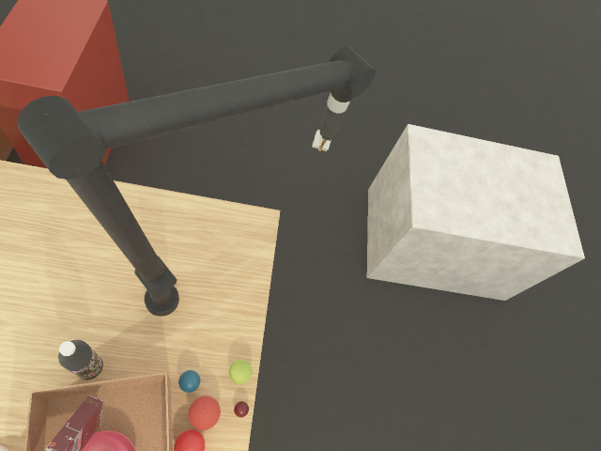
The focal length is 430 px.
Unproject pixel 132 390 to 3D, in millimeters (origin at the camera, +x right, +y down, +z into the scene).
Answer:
(-441, 434, 1134)

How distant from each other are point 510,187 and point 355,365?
3.343 feet

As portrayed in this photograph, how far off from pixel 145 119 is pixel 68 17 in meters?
1.51

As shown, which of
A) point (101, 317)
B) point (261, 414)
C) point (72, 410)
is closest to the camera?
point (72, 410)

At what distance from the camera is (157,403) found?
44.50 inches

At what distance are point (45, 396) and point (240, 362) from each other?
1.578ft

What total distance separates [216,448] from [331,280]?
107.9 centimetres

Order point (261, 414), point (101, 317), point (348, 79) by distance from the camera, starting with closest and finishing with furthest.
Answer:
point (348, 79), point (101, 317), point (261, 414)

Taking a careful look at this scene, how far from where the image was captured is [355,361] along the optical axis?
191.3 cm

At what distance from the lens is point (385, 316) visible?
2042 millimetres

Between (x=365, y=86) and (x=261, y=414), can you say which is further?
(x=261, y=414)

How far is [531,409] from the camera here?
6.443 feet

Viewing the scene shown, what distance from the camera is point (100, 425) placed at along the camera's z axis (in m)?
1.05

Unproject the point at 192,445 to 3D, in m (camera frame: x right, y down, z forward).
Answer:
(-0.260, 0.533, 1.043)

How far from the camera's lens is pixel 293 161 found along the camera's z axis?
2.37 meters

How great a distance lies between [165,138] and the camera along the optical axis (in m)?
2.28

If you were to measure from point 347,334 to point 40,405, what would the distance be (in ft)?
4.12

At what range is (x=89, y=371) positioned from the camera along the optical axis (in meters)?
1.07

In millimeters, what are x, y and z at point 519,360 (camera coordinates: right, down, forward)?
(1052, 647, 2067)

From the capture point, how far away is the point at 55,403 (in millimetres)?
1087

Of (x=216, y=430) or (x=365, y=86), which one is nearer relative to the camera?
(x=365, y=86)

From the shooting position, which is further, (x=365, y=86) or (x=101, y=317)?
(x=101, y=317)

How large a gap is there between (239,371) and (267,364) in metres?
0.71
